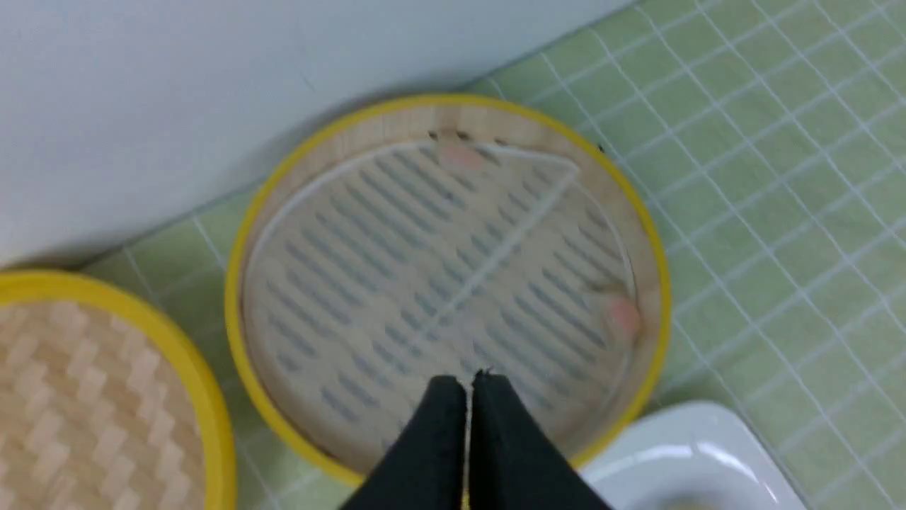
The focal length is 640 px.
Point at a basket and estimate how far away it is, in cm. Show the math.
Pixel: (236, 291)
Endpoints: (224, 302), (667, 270)
Span in the image = sqrt((667 - 224)**2 + (302 - 270)**2) = 444 px
Physical span ~ 25.9 cm
Distance from the camera = focal length * physical span / span in the image = 640 * 25.9 / 444 = 37.3 cm
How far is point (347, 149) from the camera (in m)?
0.404
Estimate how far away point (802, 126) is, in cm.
51.1
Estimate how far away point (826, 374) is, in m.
0.444
